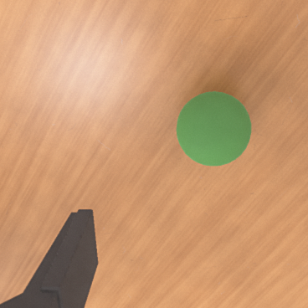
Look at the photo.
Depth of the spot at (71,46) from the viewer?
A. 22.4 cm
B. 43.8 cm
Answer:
A.
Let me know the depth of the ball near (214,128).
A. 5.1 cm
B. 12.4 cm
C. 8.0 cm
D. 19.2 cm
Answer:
D.
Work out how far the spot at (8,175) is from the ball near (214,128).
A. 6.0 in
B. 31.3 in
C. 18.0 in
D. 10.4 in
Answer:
A.
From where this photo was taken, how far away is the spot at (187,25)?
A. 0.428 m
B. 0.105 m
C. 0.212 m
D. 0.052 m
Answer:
C.
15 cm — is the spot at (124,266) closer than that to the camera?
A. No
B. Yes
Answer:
A.
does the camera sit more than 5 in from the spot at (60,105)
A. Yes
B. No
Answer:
A.
